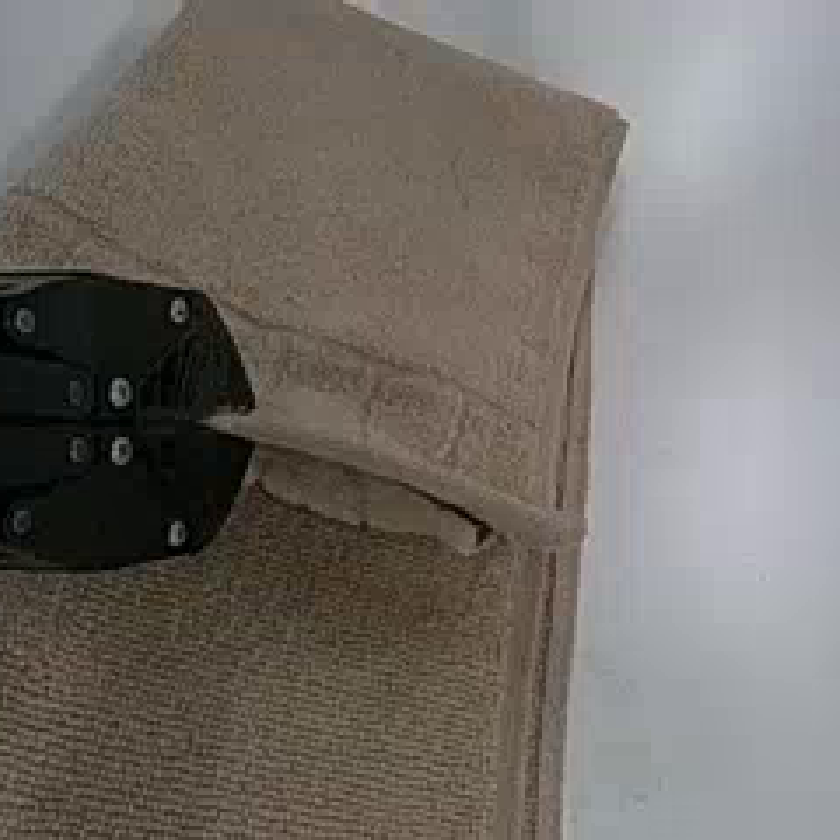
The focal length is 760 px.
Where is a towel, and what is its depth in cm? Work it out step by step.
Pixel: (320, 169)
Edges: (54, 151), (572, 353)
Apparent span = √((572 - 54)² + (353 - 151)²) = 556 px
Actual span ≈ 18.5 cm
Depth = focal length × actual span / apparent span = 760 × 18.5 / 556 = 25.3 cm
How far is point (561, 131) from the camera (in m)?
0.337
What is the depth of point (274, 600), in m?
0.203
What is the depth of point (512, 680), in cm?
21.6
